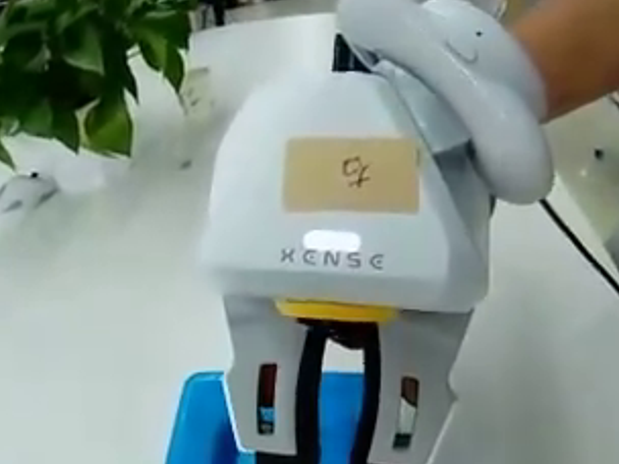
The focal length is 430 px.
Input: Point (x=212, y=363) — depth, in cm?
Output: 30.7 centimetres.
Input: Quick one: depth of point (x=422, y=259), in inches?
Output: 3.0 inches.
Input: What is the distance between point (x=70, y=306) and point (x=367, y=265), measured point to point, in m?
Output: 0.394 metres.
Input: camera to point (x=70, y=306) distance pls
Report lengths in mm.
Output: 378 millimetres.
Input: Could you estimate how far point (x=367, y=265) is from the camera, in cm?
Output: 7.7 centimetres.
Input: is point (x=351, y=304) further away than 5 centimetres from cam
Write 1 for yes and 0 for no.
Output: 1
